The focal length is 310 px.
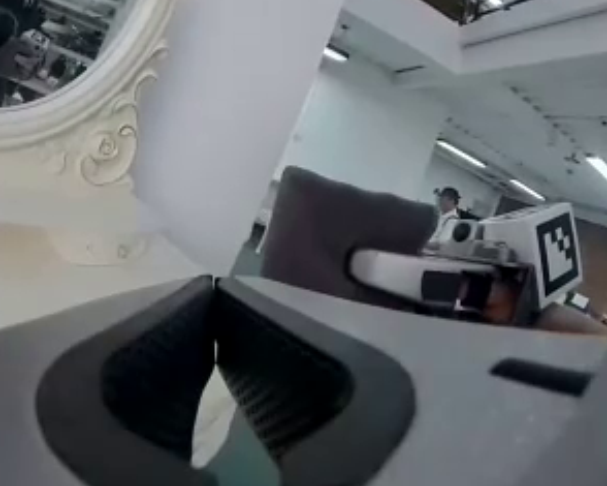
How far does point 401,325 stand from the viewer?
3.69 inches

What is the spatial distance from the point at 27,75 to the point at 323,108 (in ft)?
11.865

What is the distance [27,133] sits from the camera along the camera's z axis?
0.331 metres

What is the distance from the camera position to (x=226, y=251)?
0.965 m

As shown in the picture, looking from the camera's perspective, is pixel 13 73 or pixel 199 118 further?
pixel 199 118

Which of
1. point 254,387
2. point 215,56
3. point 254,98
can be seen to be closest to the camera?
point 254,387

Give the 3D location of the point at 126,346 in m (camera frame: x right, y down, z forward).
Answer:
(-0.039, 0.027, 0.069)

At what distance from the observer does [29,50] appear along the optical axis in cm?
29.5

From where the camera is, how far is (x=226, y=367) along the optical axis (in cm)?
11.8

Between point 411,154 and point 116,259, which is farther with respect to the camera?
point 411,154

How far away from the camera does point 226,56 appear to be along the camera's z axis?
69.6cm

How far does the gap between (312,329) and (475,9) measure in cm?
436.6

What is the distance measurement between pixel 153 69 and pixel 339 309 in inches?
22.93

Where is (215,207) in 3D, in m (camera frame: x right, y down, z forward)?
(-0.246, -0.092, 0.873)

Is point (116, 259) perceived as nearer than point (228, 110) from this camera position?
Yes

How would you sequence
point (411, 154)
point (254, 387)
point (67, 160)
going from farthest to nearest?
point (411, 154) > point (67, 160) > point (254, 387)

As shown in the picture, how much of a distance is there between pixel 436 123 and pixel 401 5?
2.073 m

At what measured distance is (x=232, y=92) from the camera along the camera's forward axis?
2.452 ft

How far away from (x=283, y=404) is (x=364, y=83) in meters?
4.206

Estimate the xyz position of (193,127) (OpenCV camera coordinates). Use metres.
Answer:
(-0.278, -0.288, 0.725)

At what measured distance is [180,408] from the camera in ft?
0.327

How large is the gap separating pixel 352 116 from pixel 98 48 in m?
3.724

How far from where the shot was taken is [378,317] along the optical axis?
9.8 centimetres
